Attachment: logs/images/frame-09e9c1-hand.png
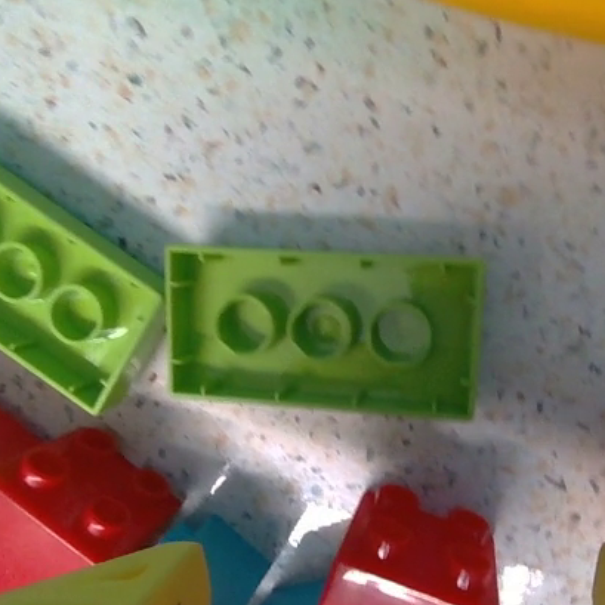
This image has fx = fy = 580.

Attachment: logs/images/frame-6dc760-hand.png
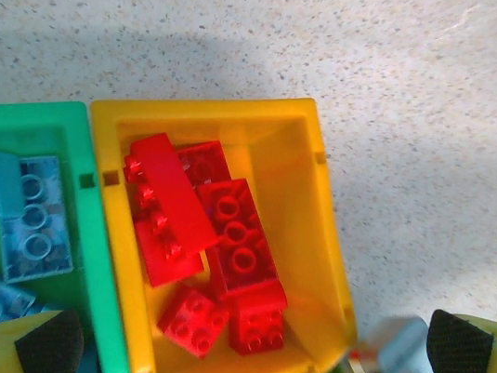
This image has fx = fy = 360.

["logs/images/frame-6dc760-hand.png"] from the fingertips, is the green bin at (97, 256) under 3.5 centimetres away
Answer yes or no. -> no
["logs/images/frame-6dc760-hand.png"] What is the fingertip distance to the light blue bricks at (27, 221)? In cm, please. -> roughly 15.5 centimetres
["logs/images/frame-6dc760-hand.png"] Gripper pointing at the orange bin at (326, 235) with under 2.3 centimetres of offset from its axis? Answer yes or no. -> no
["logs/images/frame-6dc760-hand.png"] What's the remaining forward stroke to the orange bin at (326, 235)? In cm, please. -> 10.3 centimetres forward.
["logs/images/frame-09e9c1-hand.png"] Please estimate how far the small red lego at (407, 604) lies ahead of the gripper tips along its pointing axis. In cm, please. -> The small red lego at (407, 604) is 0.7 centimetres ahead.
